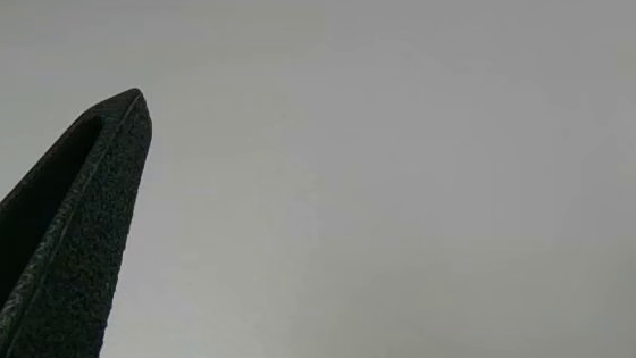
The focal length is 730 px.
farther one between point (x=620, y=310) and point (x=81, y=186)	point (x=620, y=310)
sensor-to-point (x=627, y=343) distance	0.234 m
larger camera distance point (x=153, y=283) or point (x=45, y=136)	point (x=45, y=136)
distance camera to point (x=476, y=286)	0.256 m
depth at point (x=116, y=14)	0.403 m
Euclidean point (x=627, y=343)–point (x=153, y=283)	0.165 m
